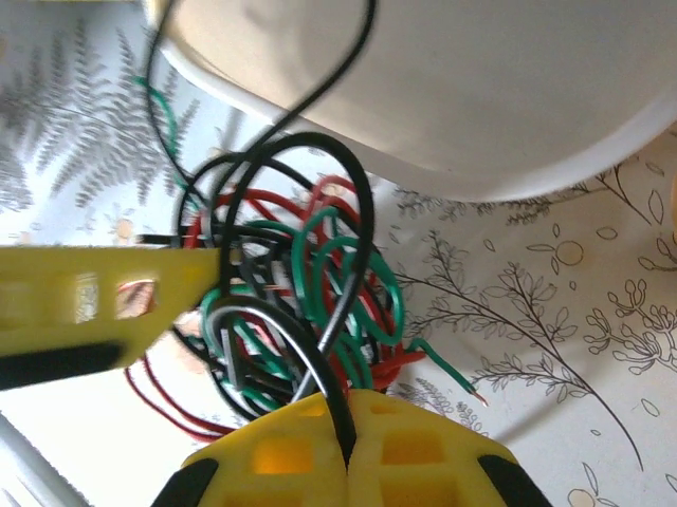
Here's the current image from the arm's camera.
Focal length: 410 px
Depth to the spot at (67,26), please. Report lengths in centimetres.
around 23.3 centimetres
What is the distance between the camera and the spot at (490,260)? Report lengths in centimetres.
around 15.8 centimetres
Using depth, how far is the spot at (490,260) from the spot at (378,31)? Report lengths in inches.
around 4.2 inches
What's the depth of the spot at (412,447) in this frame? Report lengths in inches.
around 2.8 inches
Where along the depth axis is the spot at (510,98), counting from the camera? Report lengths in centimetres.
around 15.6 centimetres
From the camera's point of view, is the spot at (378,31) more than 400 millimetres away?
nope
